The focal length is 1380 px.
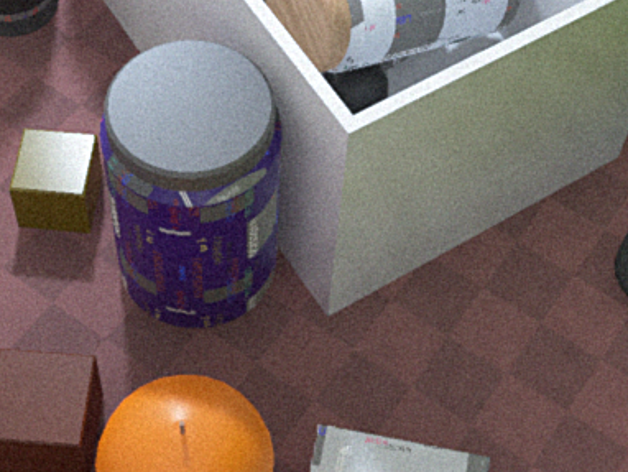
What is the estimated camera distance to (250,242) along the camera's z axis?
67.0cm

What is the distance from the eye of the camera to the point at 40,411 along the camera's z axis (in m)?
0.651

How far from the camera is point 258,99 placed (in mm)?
627

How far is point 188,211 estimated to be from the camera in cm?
62.4

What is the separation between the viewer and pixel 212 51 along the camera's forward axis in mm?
640

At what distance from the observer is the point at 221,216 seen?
63.3 cm

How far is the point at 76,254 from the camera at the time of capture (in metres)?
0.749

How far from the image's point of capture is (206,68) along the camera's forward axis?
0.635m
